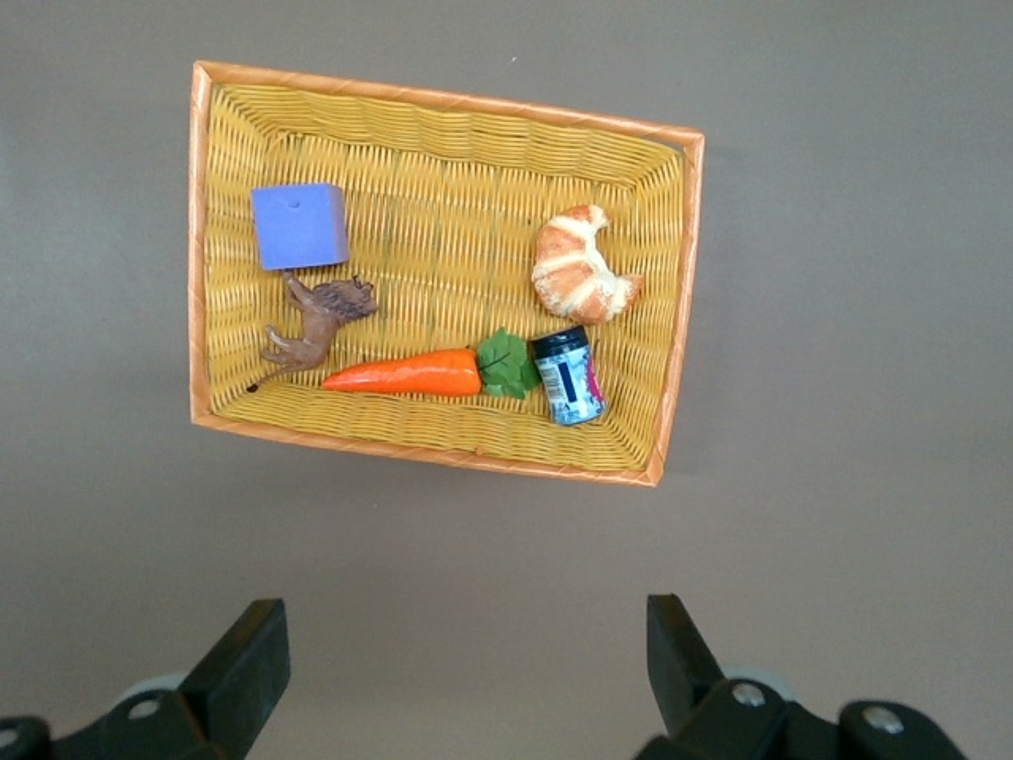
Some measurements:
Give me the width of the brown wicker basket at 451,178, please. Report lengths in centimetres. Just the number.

39.0

